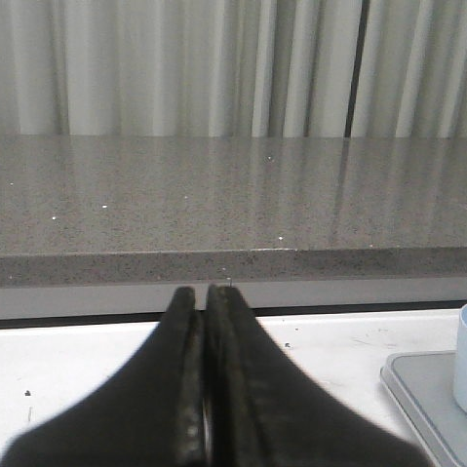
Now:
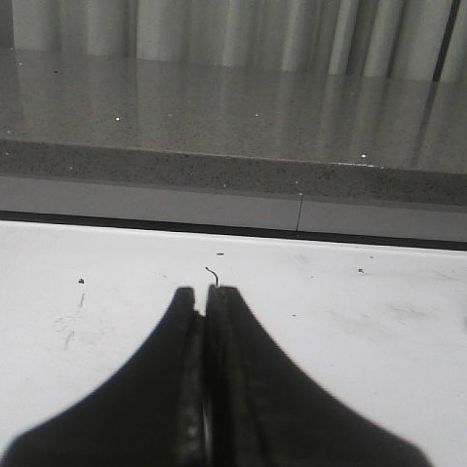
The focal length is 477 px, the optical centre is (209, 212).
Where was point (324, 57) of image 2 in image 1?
[246, 122]
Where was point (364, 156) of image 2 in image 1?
[281, 238]
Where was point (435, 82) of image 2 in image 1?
[347, 138]
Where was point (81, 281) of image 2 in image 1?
[27, 393]
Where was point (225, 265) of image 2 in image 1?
hidden
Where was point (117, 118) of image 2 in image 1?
[53, 217]
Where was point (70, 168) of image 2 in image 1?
[10, 277]
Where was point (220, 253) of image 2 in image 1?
hidden
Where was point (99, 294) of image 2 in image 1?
[46, 406]
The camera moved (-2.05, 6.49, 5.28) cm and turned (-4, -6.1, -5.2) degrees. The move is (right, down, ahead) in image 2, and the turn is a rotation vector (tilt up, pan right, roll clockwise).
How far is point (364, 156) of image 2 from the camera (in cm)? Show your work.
Match in image 1: (281, 238)
Lens distortion: small
Without the rotation = (281, 238) rotated by (4, 6.1, 5.2) degrees = (333, 214)
Disparity in y = 214 − 156 = 58 px
Pixels from centre = 214 − 212 = 2 px
Depth = (focal length × move down − pixels from centre × move ahead) ÷ disparity = (477 × 6.49 − 2 × 5.28) ÷ 58 = (3095.73 − 10.56) ÷ 58 = 3085.17 ÷ 58 = 53.2 cm
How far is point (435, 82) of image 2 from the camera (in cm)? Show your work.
Match in image 1: (347, 138)
Lens distortion: small
Without the rotation = (347, 138) rotated by (4, 6.1, 5.2) degrees = (414, 116)
Disparity in y = 116 − 82 = 34 px
Pixels from centre = 116 − 212 = -96 px
Depth = (focal length × move down − pixels from centre × move ahead) ÷ disparity = (477 × 6.49 − (-96) × 5.28) ÷ 34 = (3095.73 − (-506.88)) ÷ 34 = 3602.61 ÷ 34 = 106.0 cm
